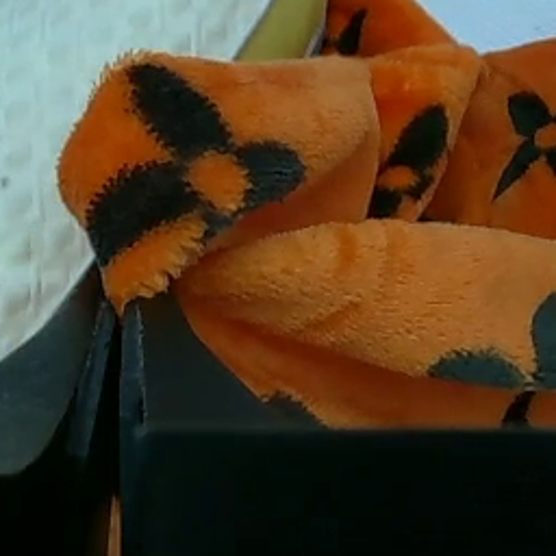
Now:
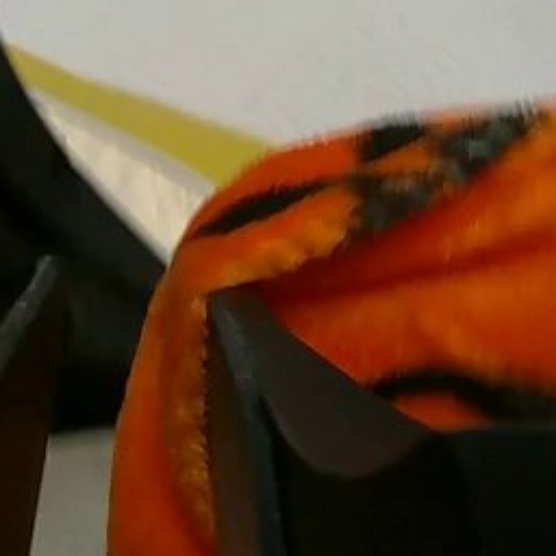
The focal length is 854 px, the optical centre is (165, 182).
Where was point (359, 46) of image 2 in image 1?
out of view
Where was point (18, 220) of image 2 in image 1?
moved
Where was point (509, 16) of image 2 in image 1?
out of view
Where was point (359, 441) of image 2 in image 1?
on the gripper
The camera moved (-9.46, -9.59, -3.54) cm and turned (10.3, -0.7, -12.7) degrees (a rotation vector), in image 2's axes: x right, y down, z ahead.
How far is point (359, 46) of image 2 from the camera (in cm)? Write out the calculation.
In image 1: out of view, so can't triangulate
Depth by eye ~ 55.4 cm
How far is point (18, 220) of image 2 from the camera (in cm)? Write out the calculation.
In image 1: it moved, so can't triangulate
Depth by eye ~ 15.1 cm
